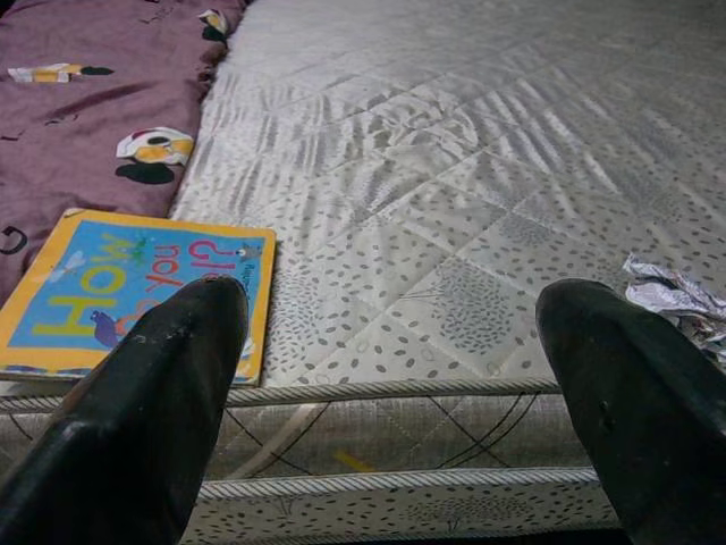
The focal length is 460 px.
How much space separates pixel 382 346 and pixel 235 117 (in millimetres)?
450

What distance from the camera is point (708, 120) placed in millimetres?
641

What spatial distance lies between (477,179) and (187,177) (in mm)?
333

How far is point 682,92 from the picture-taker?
71.7cm

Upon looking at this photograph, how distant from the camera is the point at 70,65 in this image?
734 millimetres

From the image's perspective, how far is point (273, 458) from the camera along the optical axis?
1.069 ft

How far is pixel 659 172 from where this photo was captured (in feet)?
1.761

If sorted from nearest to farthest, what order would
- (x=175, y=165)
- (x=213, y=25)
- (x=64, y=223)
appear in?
(x=64, y=223) → (x=175, y=165) → (x=213, y=25)

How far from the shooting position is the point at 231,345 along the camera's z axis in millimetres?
94

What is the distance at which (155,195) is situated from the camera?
0.474m

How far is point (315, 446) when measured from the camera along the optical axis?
1.064 ft

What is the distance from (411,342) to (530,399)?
94 millimetres

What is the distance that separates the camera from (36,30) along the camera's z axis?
859 millimetres

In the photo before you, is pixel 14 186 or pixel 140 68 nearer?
pixel 14 186

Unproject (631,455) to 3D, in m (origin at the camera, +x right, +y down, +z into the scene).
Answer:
(0.040, 0.027, 0.068)

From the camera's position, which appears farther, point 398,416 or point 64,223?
point 64,223

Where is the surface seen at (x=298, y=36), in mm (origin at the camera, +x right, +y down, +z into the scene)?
(-134, -477, 915)

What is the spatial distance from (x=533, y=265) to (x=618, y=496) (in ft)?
1.189

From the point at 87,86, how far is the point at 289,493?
641 mm

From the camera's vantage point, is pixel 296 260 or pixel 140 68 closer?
pixel 296 260

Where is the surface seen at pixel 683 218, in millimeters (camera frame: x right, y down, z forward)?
(327, -58, 468)

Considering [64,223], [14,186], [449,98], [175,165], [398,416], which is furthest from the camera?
[449,98]

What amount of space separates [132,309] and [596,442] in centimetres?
35.0
